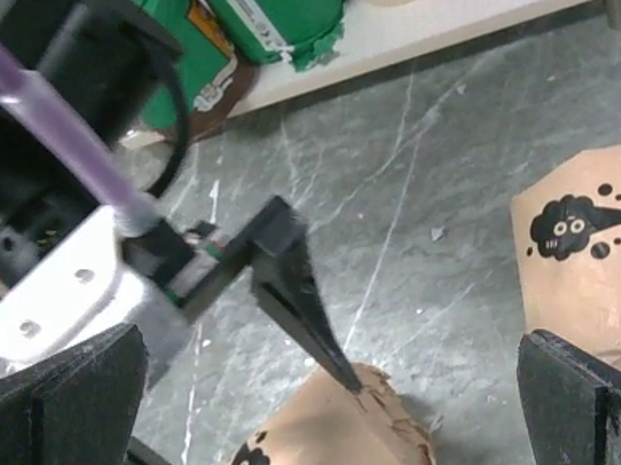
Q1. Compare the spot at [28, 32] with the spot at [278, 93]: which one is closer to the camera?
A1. spot at [28, 32]

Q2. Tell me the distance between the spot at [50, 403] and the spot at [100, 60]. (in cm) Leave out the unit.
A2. 17.5

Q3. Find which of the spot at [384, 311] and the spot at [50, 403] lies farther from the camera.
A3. spot at [384, 311]

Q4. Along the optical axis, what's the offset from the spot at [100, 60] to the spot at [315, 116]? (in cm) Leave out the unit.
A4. 37.9

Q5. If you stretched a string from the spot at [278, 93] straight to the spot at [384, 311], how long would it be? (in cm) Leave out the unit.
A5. 22.3

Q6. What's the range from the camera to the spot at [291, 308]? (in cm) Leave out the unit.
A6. 28.7

